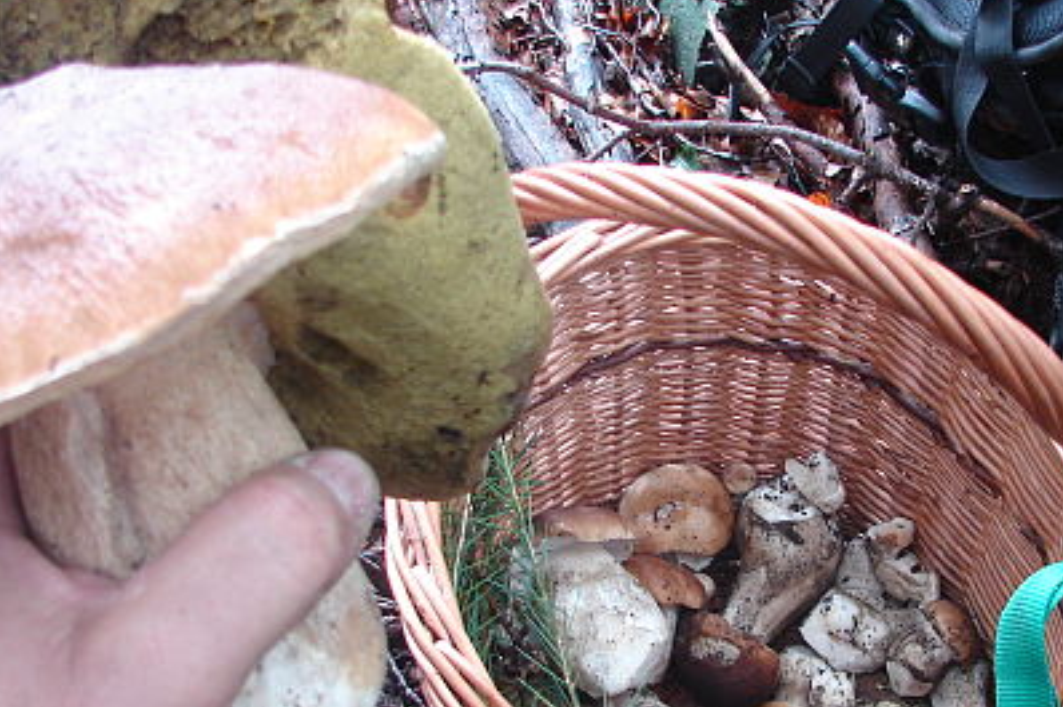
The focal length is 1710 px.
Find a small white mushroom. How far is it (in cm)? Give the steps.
Location: (778, 558)
Edges: (762, 638), (794, 486)
Apparent size = √((794 − 762)² + (638 − 486)²) = 155 px
Actual size ≈ 7.1 cm
Depth = focal length × actual size ÷ apparent size = 1710 × 7.1 ÷ 155 = 78.3 cm
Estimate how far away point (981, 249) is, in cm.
86.2
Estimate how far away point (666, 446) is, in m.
0.85
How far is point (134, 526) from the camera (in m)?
0.45
